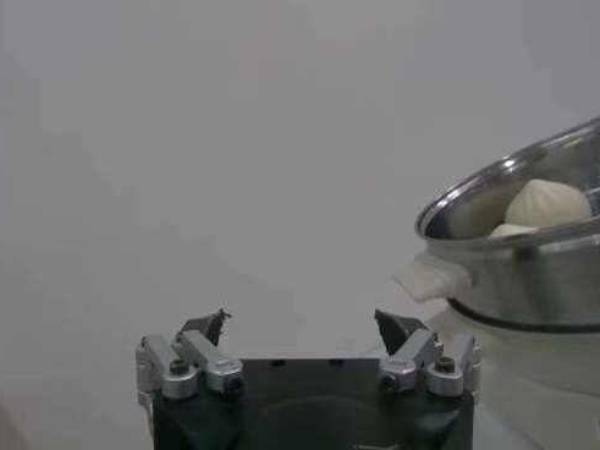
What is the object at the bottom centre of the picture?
It is a robotic gripper with two jaws.
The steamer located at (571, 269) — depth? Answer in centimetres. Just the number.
25.6
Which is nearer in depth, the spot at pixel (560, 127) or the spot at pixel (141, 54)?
spot at pixel (141, 54)
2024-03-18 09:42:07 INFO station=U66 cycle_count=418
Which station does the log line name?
The log line names station U66.
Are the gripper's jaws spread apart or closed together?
Spread apart
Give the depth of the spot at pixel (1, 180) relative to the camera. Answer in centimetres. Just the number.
58.9
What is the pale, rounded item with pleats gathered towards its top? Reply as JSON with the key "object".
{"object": "steamed bun"}
